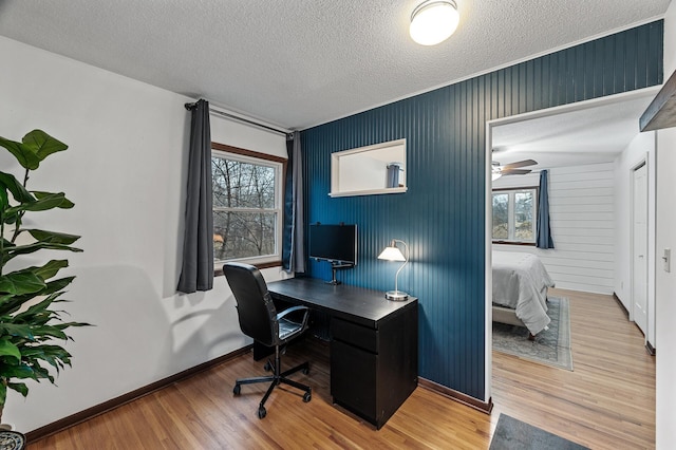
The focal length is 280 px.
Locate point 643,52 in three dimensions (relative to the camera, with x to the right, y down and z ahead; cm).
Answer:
(170, -96, 158)

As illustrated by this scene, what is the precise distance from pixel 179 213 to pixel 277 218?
1.13 meters

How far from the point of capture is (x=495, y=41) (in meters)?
1.74

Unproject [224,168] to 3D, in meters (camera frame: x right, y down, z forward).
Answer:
(-1.17, -0.58, 2.93)

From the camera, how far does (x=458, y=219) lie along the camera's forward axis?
2.22m

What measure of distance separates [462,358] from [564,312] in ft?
10.0

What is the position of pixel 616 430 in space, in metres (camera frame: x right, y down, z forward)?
(1.81, 1.34, 1.85)

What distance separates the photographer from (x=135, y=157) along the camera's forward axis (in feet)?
7.30

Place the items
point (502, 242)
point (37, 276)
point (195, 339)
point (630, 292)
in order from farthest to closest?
point (502, 242), point (630, 292), point (195, 339), point (37, 276)

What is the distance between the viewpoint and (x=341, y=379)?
2076mm

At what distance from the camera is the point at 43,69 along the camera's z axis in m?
1.84

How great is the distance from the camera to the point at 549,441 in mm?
901

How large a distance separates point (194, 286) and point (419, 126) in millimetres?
2346

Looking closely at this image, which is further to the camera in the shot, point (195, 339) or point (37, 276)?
point (195, 339)

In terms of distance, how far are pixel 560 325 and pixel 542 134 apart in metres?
2.40

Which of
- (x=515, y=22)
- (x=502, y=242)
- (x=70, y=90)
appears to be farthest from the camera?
(x=502, y=242)

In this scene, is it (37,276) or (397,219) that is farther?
(397,219)

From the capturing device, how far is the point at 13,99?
1.74 meters

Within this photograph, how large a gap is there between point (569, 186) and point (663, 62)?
4.63 metres

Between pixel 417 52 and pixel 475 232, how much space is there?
4.34ft

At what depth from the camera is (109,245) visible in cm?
208

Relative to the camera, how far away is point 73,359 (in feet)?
6.35

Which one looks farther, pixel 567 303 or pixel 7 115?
pixel 567 303
